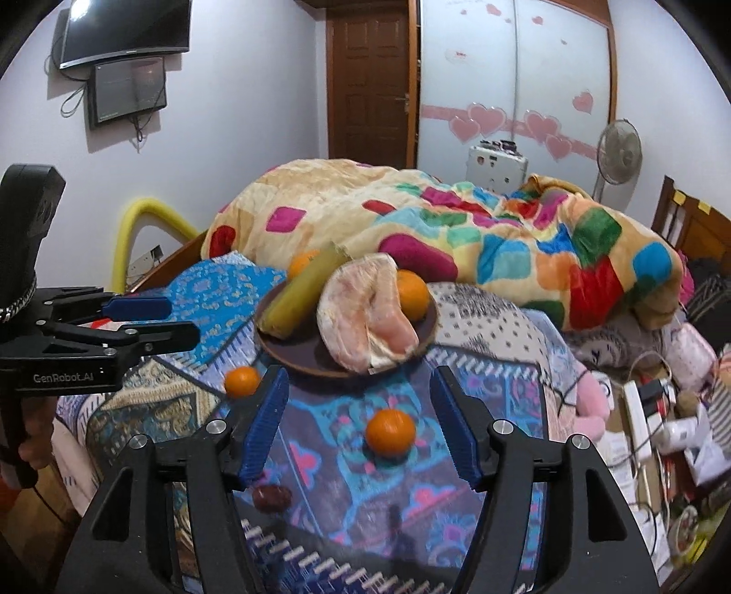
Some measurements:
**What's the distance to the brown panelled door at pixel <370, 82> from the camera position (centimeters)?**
202.0

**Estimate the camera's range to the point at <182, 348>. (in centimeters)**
14.9

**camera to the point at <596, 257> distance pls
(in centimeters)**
45.7

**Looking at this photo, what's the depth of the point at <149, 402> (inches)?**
8.2

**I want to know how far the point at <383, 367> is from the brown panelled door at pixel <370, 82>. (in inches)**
108.5

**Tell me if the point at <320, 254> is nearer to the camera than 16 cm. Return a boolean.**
false

